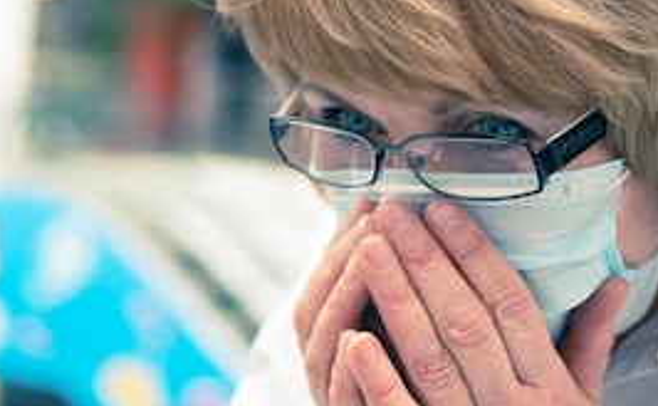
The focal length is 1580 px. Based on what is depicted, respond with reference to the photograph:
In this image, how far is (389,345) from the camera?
1.12 meters

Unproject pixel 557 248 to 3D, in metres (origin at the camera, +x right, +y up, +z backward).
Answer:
(0.16, -0.03, -1.13)

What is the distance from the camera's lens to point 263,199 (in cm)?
890

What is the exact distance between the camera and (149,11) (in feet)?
61.8

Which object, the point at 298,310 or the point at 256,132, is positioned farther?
the point at 256,132

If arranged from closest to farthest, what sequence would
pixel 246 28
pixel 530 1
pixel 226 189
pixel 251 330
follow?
1. pixel 530 1
2. pixel 246 28
3. pixel 251 330
4. pixel 226 189

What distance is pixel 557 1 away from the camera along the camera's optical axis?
1.06 meters

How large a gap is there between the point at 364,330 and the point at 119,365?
650cm

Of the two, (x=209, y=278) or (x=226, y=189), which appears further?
(x=226, y=189)

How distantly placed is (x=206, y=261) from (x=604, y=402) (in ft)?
22.5

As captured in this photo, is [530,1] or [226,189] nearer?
[530,1]

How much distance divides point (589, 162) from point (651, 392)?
212 millimetres

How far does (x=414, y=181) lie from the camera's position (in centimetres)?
112

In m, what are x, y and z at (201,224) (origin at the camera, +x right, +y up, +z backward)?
(-0.70, -0.12, -8.66)

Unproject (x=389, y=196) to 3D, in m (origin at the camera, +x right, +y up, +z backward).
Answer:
(0.04, 0.00, -1.12)

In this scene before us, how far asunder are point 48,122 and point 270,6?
876cm

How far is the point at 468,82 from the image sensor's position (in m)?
1.08

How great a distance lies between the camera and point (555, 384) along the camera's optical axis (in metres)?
1.08

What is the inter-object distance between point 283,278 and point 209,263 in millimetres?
513

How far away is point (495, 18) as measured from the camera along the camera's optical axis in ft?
3.52

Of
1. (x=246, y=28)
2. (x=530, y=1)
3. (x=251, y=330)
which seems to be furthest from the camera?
(x=251, y=330)

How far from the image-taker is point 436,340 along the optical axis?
107cm

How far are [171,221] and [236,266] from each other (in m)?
0.83
